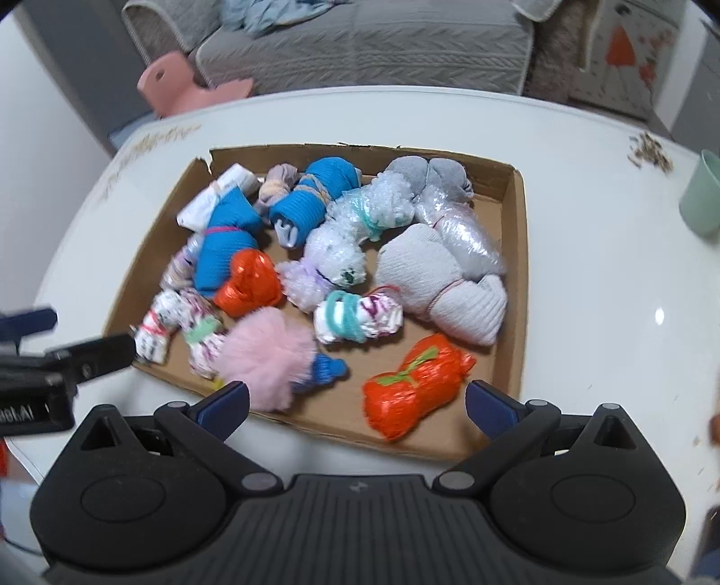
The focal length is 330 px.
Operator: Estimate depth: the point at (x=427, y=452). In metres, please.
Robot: 0.181m
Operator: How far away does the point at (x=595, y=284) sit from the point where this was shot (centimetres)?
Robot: 21.0cm
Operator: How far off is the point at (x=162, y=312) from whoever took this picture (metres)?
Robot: 0.221m
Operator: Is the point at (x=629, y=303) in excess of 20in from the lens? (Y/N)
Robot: N
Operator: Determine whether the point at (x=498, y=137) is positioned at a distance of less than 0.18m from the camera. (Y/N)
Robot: N
